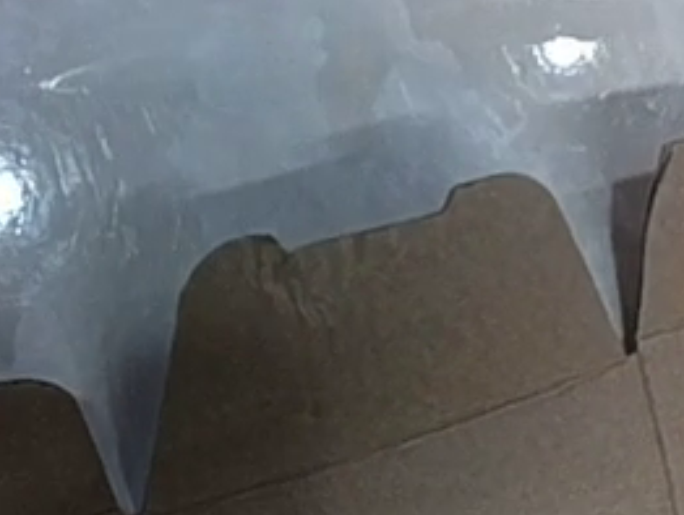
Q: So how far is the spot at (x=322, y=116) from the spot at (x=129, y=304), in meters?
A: That's roughly 0.049 meters.
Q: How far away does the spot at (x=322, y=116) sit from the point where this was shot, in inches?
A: Somewhere near 6.7 inches.
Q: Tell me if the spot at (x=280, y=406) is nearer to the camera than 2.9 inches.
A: No
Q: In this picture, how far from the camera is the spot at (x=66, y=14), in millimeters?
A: About 158 millimeters.
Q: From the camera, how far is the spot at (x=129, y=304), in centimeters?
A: About 15.8 centimeters.
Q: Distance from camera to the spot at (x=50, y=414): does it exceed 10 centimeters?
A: Yes
